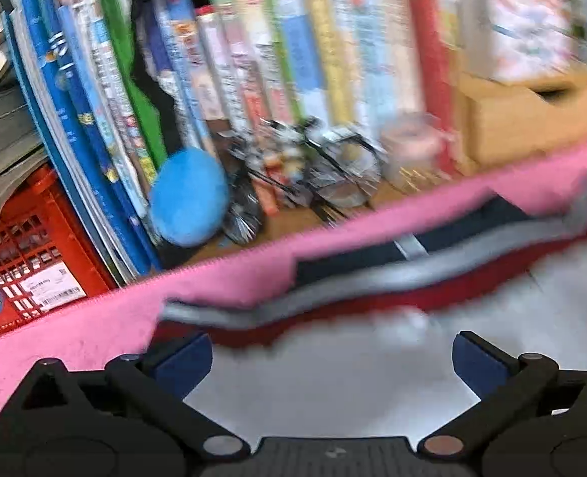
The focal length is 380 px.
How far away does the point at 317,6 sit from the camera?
281 mm

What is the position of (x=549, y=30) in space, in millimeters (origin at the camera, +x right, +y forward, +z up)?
(248, 268, 213)

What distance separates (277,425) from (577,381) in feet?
0.33

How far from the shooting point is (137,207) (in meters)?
0.31

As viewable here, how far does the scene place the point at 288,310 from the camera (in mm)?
166

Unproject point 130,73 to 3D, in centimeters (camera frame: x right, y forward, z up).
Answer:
(-13.3, 26.0, 13.1)

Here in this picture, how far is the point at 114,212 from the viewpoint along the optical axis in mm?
304

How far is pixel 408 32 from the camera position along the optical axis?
11.40 inches

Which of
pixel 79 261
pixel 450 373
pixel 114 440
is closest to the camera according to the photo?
pixel 114 440

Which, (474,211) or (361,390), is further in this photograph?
(474,211)

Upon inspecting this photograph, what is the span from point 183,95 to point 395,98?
0.19 metres

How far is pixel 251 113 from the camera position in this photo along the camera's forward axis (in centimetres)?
30.9

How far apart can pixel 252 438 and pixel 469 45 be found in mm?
353

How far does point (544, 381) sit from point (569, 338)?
7.3 cm

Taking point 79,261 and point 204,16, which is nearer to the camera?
point 204,16

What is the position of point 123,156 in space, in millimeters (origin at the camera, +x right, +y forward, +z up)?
(-142, 285, 68)

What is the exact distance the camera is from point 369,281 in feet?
0.56

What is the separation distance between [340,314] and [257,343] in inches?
1.48

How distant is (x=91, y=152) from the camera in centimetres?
27.6

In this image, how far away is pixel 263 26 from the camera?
0.922 feet

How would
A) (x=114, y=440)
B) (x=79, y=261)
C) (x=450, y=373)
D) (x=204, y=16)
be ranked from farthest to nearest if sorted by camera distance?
(x=79, y=261) → (x=204, y=16) → (x=450, y=373) → (x=114, y=440)
